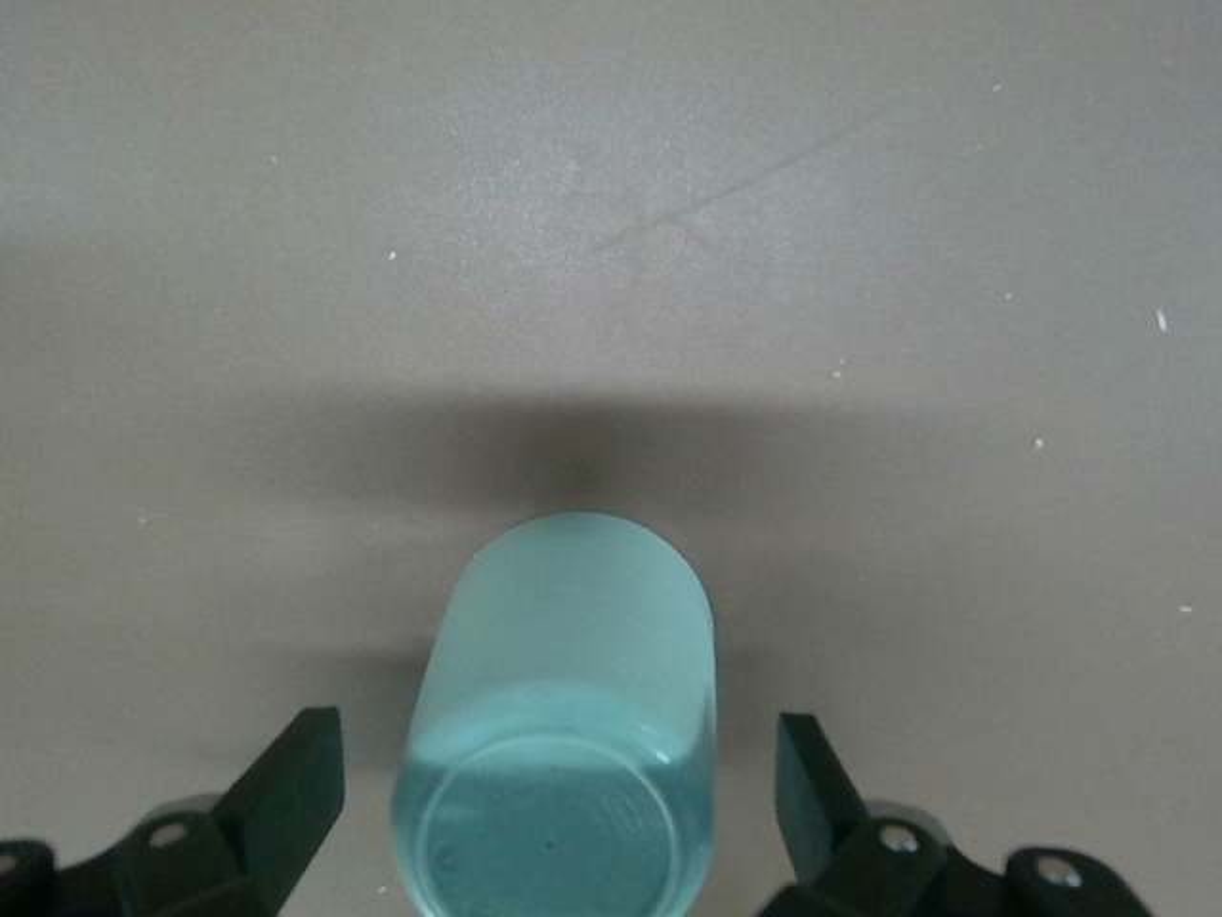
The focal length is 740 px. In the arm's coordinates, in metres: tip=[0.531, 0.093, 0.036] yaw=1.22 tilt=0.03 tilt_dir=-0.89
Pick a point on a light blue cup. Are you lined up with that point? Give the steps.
Light blue cup: pixel (554, 791)
Spot straight below the gripper: (567, 730)
Gap right in the image ≈ 0.002 m
Gap up in the image ≈ 0.015 m (as if seen from straight overhead; perspective puts the point's pixel below the landing spot)
Image right, in the arm's axes = (cos(yaw), sin(yaw)) = (cos(1.22), sin(1.22)) = (0.344, 0.939)
Image up, in the arm's axes = (-sin(yaw), cos(yaw)) = (-0.939, 0.344)
Move = gap right × image right + gap up × image up = 0.002 × (0.344, 0.939) + 0.015 × (-0.939, 0.344) = (-0.013, 0.007) m
Goal = tip + move = (0.531, 0.093) + (-0.013, 0.007) = (0.518, 0.100) m
Length of the move = √((-0.013)² + 0.007²) = 0.015 m
Lined up (within 0.02 m)? 0.015 < 0.02, so yes
